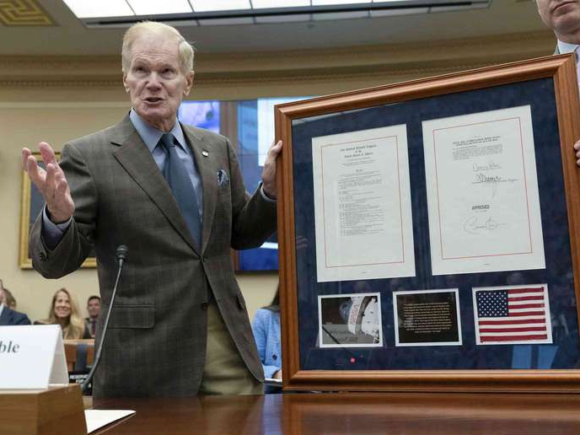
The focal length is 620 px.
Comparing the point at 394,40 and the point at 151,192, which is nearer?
the point at 151,192

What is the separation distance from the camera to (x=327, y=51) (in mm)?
7725

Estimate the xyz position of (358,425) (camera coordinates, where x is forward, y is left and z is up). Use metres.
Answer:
(0.86, -0.09, -0.29)

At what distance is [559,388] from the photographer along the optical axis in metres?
1.11

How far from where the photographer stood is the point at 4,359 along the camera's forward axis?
767 mm

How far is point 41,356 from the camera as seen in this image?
759mm

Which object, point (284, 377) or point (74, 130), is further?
point (74, 130)

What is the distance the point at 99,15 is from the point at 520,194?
651 centimetres

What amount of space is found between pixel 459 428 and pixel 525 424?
93 millimetres

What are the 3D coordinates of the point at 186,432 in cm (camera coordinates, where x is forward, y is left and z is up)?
(84, 14, -29)

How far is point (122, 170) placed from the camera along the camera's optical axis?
1.60 meters

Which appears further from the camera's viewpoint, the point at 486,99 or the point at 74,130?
the point at 74,130

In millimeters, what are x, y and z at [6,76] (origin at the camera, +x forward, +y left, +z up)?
(7883, 3604, 1794)

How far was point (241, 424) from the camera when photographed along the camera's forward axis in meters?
0.89

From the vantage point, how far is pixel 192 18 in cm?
689

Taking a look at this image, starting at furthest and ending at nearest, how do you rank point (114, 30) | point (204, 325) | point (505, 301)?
point (114, 30), point (204, 325), point (505, 301)

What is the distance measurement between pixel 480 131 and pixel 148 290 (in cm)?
84

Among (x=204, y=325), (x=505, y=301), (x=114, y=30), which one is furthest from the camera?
(x=114, y=30)

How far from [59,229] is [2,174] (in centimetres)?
720

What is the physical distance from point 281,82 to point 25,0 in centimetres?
310

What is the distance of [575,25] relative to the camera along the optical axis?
1514 mm

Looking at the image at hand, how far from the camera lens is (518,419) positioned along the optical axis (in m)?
0.87

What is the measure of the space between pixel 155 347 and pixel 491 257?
79cm
